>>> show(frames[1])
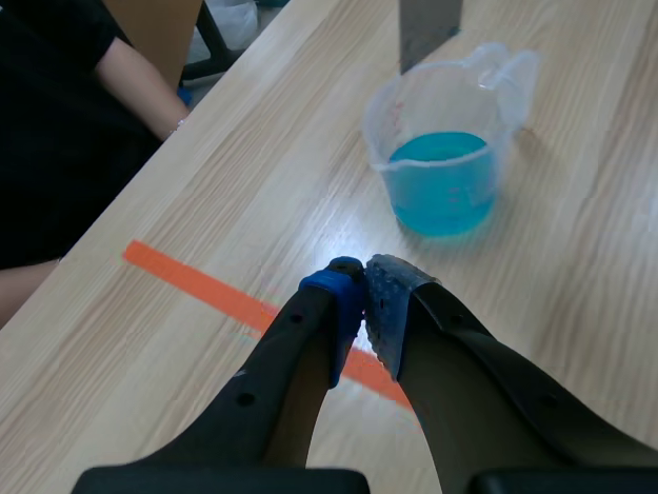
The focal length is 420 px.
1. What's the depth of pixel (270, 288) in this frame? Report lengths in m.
0.314
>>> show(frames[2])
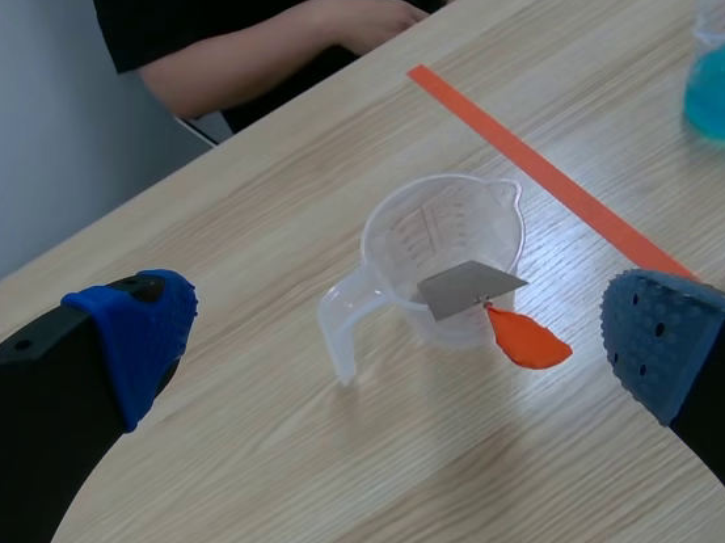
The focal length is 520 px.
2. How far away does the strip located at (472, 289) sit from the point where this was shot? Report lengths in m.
0.272
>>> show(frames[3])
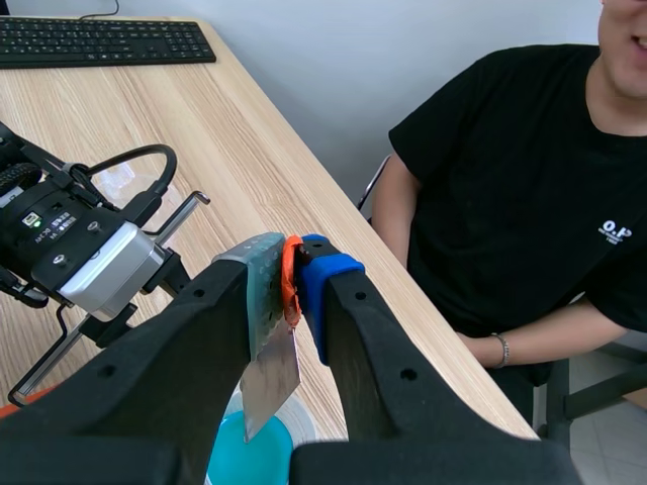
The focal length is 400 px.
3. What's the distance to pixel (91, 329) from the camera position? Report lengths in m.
0.238
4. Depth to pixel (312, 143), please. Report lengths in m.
1.028
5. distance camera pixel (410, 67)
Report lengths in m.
0.849
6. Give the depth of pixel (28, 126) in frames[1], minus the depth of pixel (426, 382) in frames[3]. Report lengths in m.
0.441
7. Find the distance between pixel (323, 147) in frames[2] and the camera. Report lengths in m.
0.494
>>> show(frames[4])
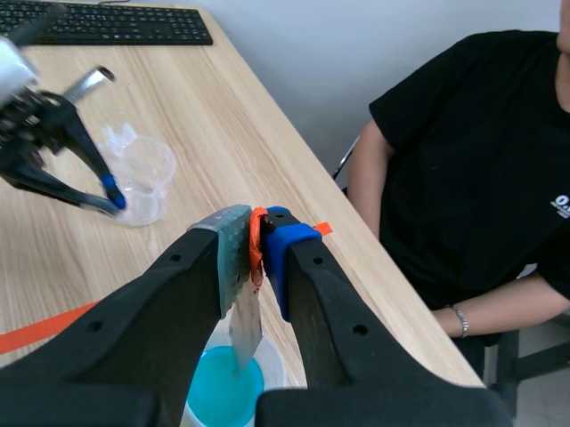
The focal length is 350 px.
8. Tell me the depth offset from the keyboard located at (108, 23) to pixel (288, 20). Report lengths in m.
0.149
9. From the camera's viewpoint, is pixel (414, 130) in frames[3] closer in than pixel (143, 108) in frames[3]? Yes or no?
No.
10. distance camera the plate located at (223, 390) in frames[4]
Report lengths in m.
0.360
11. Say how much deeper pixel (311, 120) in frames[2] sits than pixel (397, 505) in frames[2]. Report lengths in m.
0.214
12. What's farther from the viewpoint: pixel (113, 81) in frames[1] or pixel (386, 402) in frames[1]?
pixel (113, 81) in frames[1]
